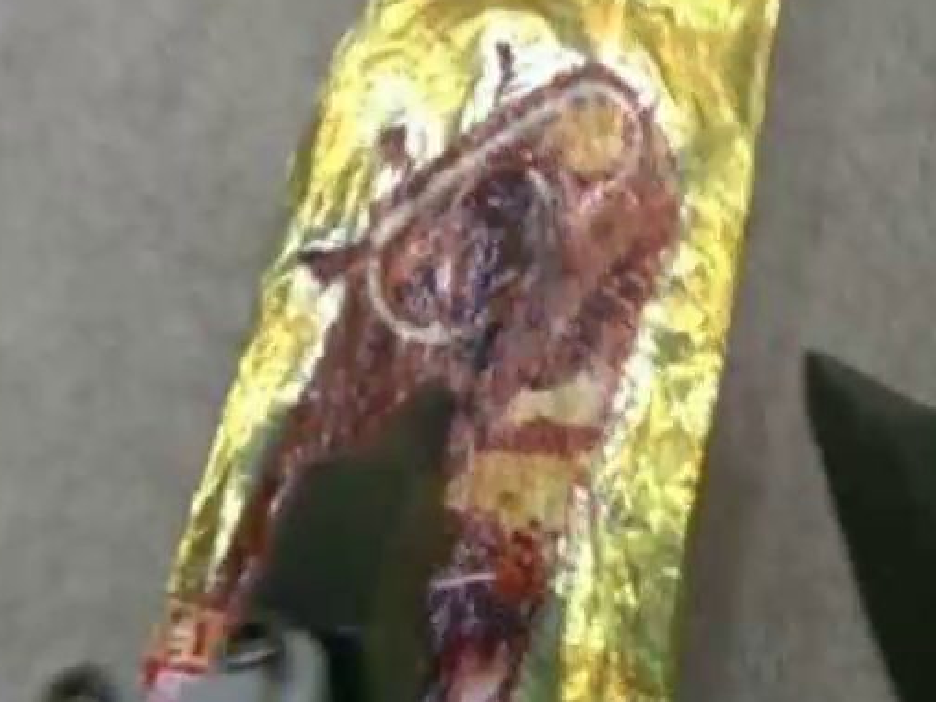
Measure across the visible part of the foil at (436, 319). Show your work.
Real span ≈ 6.9 cm
Edge pixels: (261, 293), (723, 363)
Span in pixels = √((723 - 261)² + (363 - 293)²) = 467 px
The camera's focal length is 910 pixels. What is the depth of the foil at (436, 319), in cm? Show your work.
Distance = focal length · real span / span in pixels = 910 · 6.9 / 467 = 13.4 cm
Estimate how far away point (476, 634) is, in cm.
12.5
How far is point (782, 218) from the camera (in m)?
0.156
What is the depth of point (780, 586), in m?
0.141
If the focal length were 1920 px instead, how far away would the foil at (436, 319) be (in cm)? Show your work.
Distance = focal length · real span / span in pixels = 1920 · 6.9 / 467 = 28.4 cm
